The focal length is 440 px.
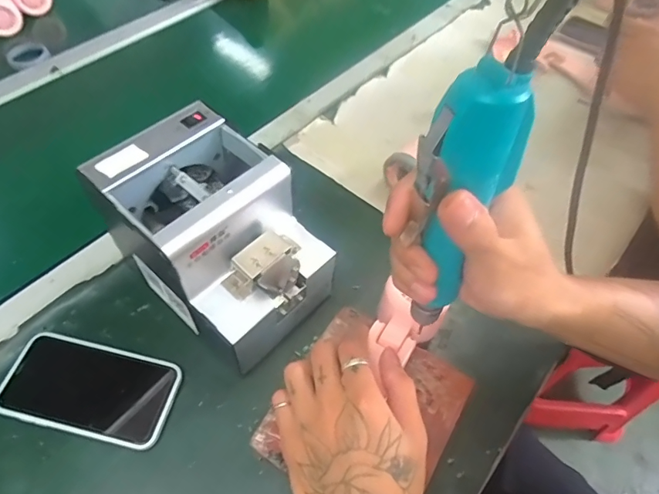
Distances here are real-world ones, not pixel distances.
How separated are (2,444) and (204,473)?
0.17 meters

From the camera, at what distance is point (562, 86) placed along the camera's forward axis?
690 millimetres

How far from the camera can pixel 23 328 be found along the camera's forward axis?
1.376 feet

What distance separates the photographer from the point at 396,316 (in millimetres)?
388

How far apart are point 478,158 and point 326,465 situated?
0.715ft

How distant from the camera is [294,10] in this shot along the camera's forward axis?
35.63 inches

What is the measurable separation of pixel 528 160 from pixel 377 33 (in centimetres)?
66.3

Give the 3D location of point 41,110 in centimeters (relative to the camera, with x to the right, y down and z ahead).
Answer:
(-55.5, -26.2, 85.0)

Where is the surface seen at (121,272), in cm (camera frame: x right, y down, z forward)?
(-21.8, 2.7, 46.4)

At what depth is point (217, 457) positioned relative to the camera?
0.37 m

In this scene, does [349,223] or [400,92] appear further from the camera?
[400,92]

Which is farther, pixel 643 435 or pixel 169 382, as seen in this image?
pixel 643 435

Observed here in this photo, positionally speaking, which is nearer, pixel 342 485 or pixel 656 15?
pixel 342 485

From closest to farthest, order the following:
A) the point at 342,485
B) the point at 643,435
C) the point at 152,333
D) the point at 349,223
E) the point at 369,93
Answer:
the point at 342,485
the point at 152,333
the point at 349,223
the point at 369,93
the point at 643,435

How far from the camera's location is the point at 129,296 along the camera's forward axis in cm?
44.9

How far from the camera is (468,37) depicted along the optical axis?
2.580 ft

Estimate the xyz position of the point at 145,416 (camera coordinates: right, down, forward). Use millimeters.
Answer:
(-159, 146, 381)

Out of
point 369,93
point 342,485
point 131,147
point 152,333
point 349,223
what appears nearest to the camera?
point 342,485

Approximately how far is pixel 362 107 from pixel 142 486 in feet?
1.69

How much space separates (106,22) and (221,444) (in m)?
1.06

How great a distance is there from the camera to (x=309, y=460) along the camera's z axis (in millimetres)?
305

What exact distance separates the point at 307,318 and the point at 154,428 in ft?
0.55

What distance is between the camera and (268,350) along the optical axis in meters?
0.41
